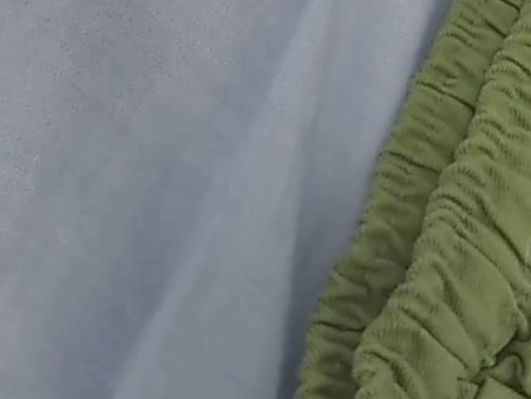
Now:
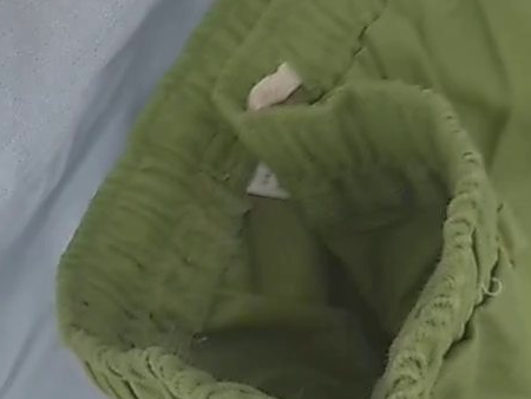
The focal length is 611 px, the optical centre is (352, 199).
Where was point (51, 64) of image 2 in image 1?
out of view
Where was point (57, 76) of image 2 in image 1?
out of view
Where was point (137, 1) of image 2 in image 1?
out of view
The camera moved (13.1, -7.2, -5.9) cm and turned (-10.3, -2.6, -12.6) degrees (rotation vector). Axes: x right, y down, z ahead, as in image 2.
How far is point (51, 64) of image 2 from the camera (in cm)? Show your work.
Match in image 1: out of view, so can't triangulate
Estimated depth ≈ 16.3 cm
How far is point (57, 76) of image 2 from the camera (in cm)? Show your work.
Match in image 1: out of view, so can't triangulate
Estimated depth ≈ 16.5 cm
